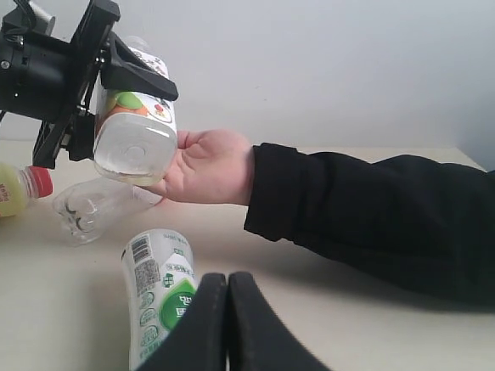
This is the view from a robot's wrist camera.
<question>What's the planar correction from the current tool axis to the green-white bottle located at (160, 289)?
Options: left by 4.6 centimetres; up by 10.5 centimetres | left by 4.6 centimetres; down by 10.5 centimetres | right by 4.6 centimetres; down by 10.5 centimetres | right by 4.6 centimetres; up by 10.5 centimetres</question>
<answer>left by 4.6 centimetres; down by 10.5 centimetres</answer>
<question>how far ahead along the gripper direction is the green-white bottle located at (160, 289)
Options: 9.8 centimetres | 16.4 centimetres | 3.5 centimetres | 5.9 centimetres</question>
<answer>16.4 centimetres</answer>
